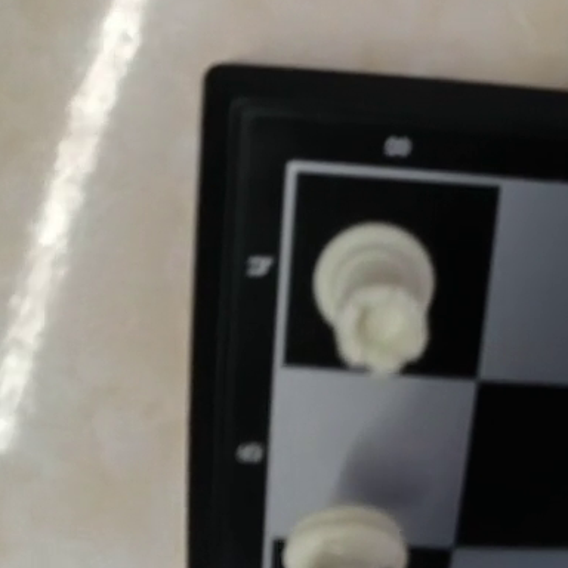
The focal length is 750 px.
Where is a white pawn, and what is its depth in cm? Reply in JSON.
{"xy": [342, 542], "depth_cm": 10.0}
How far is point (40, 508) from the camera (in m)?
0.143
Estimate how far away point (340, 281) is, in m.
0.107
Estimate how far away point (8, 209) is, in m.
0.133
